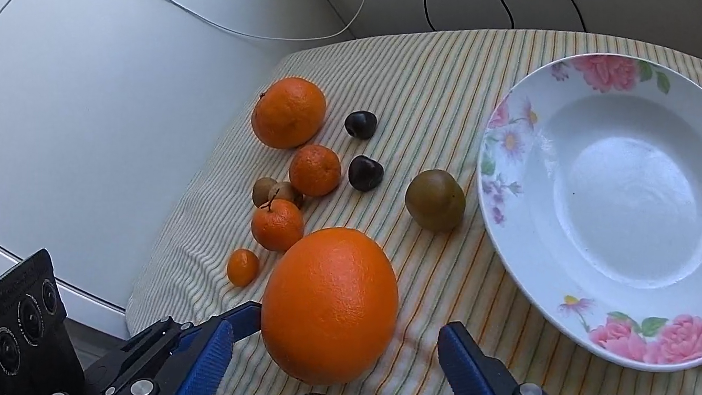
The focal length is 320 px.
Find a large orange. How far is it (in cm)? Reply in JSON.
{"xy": [331, 301], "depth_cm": 12.4}
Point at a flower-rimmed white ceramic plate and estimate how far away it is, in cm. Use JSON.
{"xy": [605, 226], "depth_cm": 11.5}
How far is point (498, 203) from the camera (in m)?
0.13
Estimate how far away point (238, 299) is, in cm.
23.3
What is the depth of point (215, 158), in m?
0.39
